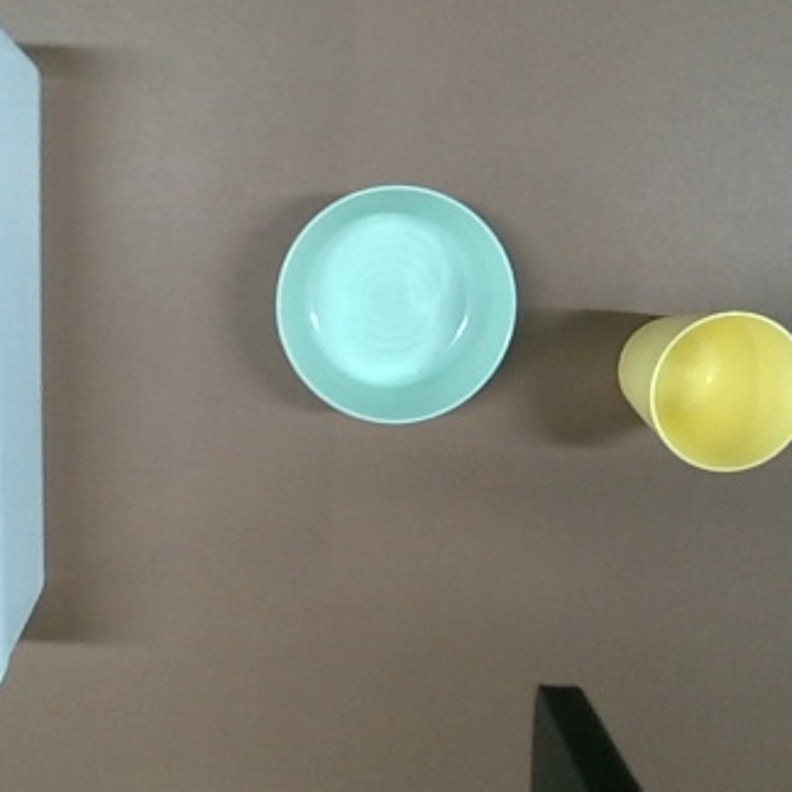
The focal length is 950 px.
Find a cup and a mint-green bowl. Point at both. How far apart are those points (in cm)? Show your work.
Cup: at (717, 382), depth ≈ 50.8 cm
Mint-green bowl: at (397, 282), depth ≈ 51.7 cm
Difference in the image plane ≈ 18.0 cm
Depth difference = 51.7 − 50.8 = 0.9 cm
Straight-line distance = √(difference in the image plane² + depth difference²) = √(18.0² + 0.9²) = 18.0 cm
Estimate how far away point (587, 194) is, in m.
0.511
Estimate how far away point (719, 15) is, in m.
0.496
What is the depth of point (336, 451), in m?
0.534
